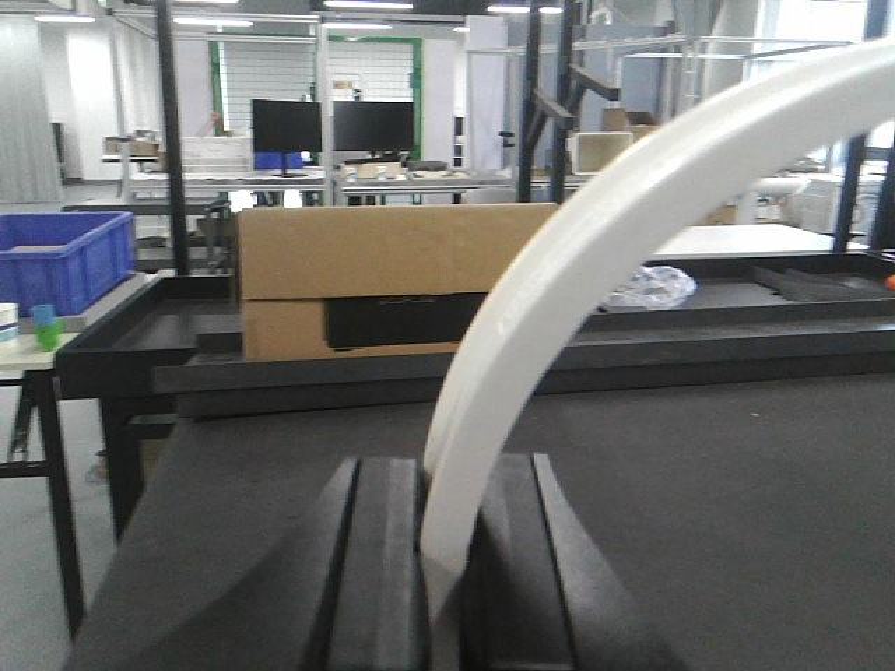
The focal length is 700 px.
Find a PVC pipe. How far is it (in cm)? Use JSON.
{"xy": [560, 267], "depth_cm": 8.1}
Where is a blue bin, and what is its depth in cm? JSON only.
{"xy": [63, 257], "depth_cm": 140.1}
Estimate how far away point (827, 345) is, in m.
1.08
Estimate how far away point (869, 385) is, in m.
1.07
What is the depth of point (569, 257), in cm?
8.1
